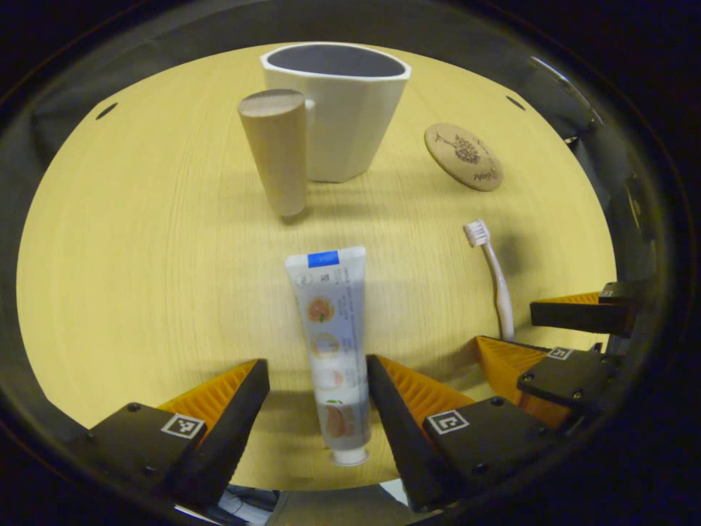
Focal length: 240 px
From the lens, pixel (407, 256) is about 18.0 centimetres away.
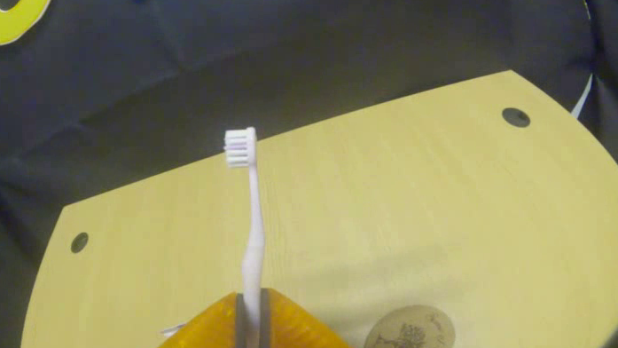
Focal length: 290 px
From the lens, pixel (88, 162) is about 52.5 centimetres away.
